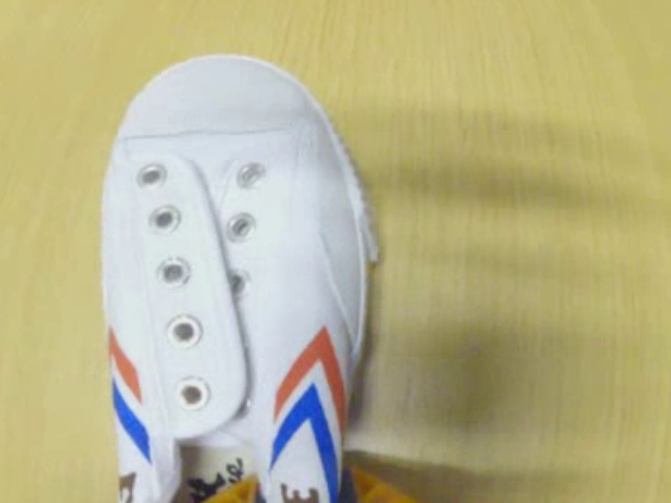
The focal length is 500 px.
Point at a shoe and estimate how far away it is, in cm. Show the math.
Pixel: (239, 230)
Endpoints: (112, 369), (353, 376)
Size in the image = √((353 - 112)² + (376 - 369)²) = 241 px
Actual size ≈ 6.8 cm
Distance from the camera = focal length · actual size / size in the image = 500 · 6.8 / 241 = 14.1 cm
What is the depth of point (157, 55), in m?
0.223
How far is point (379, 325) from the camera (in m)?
0.174
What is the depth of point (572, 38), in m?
0.208
